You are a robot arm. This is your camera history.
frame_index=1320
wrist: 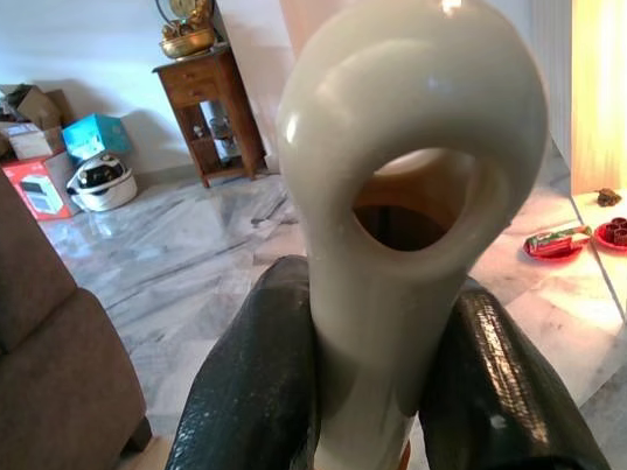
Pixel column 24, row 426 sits 0.815 m from the camera.
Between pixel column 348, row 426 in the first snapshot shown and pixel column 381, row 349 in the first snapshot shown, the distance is 0.023 m.
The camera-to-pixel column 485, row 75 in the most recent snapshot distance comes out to 0.075 m.
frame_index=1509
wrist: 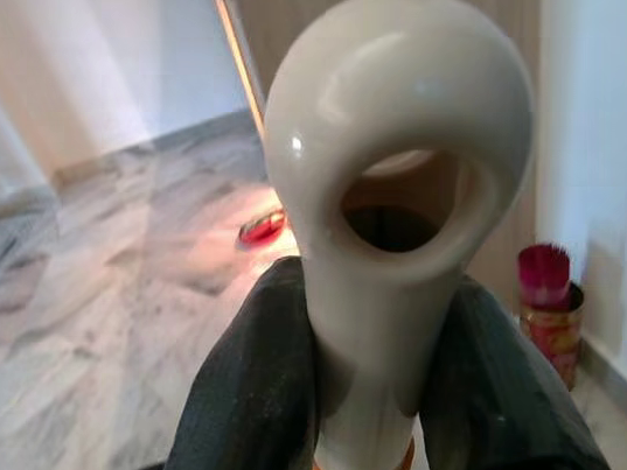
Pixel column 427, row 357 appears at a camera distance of 0.072 m.
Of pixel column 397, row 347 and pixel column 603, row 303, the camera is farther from pixel column 603, row 303.
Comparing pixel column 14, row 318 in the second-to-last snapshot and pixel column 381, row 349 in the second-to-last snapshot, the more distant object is pixel column 14, row 318 in the second-to-last snapshot.
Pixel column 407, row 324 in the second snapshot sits 0.063 m from the camera.
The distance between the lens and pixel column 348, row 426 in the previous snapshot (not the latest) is 0.082 m.
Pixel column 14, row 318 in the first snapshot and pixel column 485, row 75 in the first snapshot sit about 0.951 m from each other.
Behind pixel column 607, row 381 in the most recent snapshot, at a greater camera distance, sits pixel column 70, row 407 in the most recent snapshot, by 0.326 m.
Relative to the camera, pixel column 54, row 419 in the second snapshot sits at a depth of 1.159 m.
